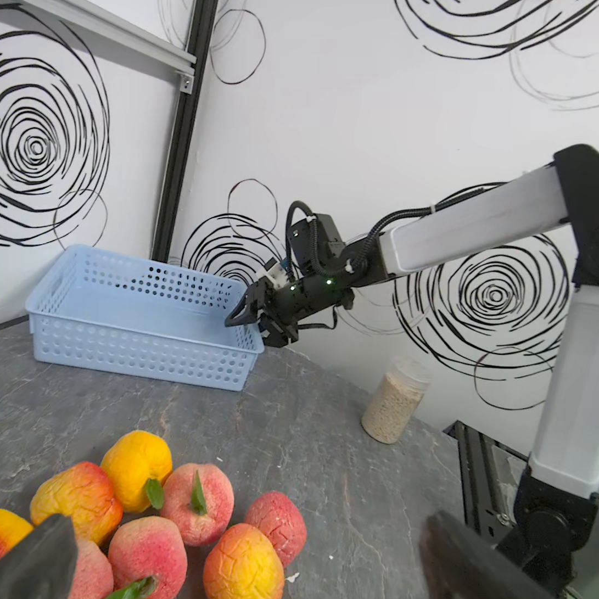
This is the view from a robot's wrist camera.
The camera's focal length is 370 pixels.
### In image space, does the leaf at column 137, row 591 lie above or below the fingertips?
below

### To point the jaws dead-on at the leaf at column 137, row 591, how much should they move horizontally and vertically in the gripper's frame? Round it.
left by 8 cm / down by 20 cm

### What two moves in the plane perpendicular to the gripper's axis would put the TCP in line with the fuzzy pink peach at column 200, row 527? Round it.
left by 4 cm / down by 24 cm

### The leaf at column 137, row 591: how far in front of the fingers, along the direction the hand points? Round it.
about 9 cm

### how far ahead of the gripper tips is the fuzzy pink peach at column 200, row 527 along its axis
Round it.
about 17 cm

